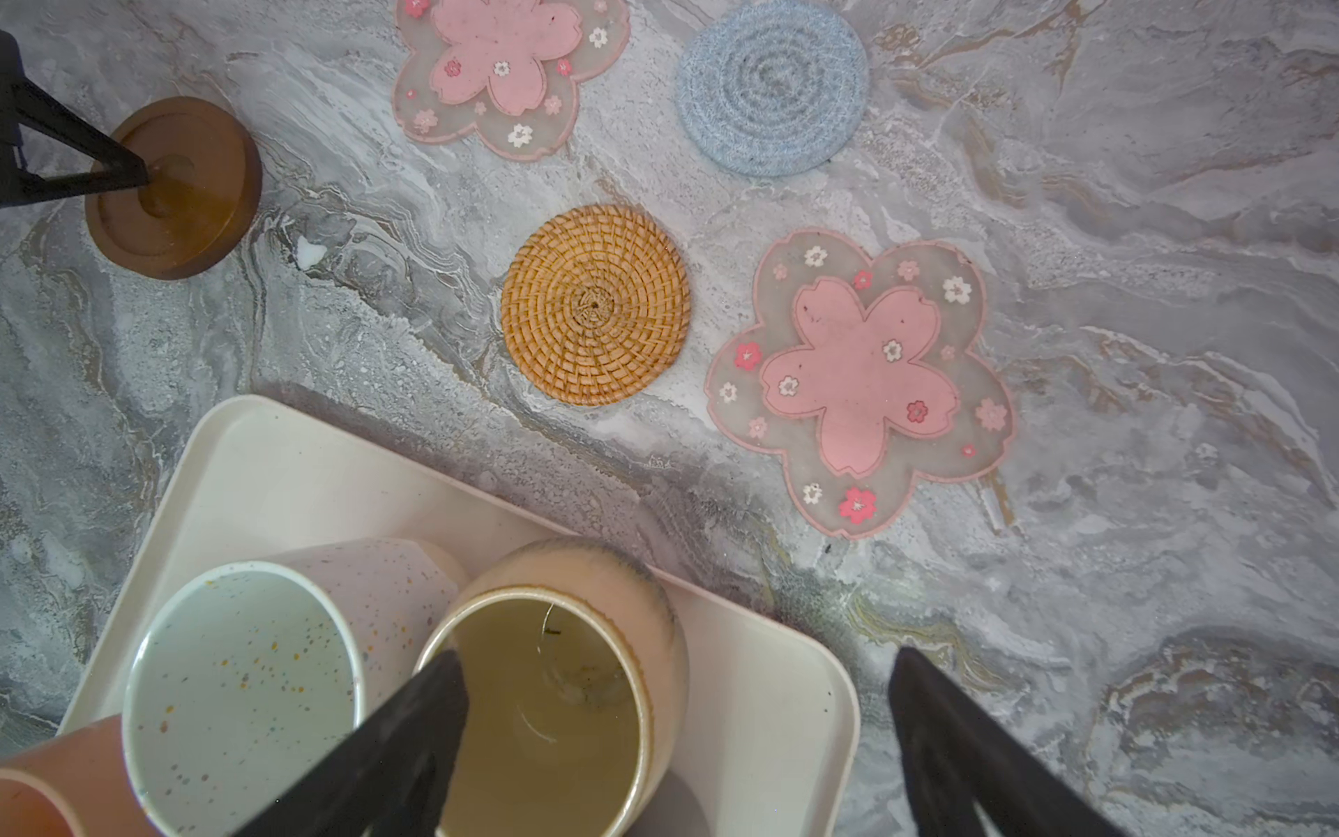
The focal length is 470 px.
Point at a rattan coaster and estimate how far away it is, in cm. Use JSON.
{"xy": [597, 283], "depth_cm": 26.4}
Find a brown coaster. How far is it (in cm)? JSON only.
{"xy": [164, 228], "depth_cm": 28.6}
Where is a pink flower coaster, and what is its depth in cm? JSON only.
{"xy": [858, 388], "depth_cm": 24.6}
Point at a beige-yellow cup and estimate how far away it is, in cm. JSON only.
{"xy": [569, 582], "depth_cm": 16.1}
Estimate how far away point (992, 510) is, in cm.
23.4
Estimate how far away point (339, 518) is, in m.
0.261
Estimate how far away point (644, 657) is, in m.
0.156
